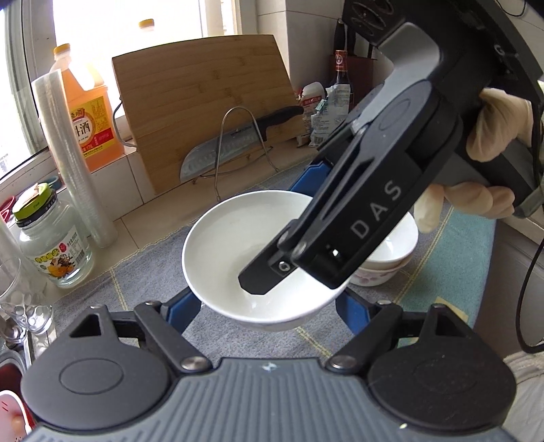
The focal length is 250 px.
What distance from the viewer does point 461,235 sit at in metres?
0.328

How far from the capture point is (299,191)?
19.3cm

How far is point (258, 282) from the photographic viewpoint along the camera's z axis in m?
0.123

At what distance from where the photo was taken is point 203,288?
0.463ft

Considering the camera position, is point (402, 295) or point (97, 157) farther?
point (97, 157)

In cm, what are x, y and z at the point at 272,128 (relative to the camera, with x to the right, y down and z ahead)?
(0.7, -19.9, 47.6)

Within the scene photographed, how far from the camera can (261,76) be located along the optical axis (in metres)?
0.454

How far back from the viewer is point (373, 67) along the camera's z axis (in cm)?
60.1

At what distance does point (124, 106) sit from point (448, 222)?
1.842 feet

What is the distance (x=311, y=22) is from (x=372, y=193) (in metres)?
0.708

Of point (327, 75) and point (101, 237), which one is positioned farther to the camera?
point (327, 75)

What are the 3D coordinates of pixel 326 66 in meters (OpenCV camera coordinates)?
(0.167, -0.473, 0.615)

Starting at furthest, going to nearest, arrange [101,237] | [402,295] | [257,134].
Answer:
[257,134]
[101,237]
[402,295]

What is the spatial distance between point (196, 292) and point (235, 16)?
68.0 centimetres

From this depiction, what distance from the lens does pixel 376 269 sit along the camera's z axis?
9.31 inches

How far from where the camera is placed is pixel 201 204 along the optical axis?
0.439m

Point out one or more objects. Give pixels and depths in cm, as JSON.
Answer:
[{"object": "white bowl", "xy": [238, 258], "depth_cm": 18.6}, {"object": "cutting board", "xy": [207, 102], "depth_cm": 39.6}, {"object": "knife rack", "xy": [219, 149], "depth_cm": 41.1}]
